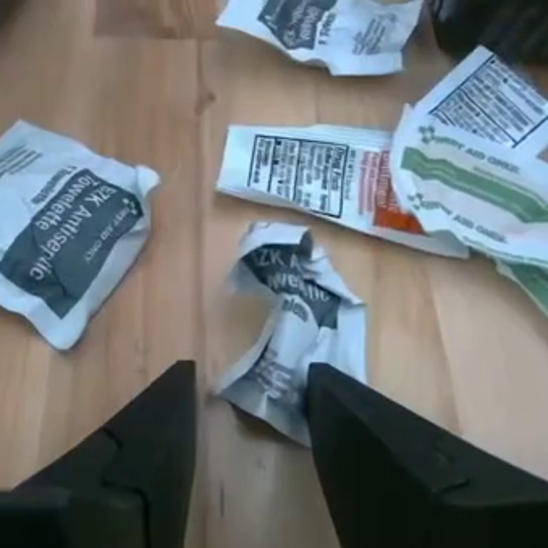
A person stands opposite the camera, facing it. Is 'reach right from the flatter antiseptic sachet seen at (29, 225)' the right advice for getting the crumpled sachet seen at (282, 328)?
no
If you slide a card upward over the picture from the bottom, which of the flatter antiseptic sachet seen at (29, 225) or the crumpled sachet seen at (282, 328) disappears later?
the flatter antiseptic sachet
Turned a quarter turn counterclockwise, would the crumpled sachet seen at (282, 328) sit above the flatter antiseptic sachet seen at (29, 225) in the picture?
yes
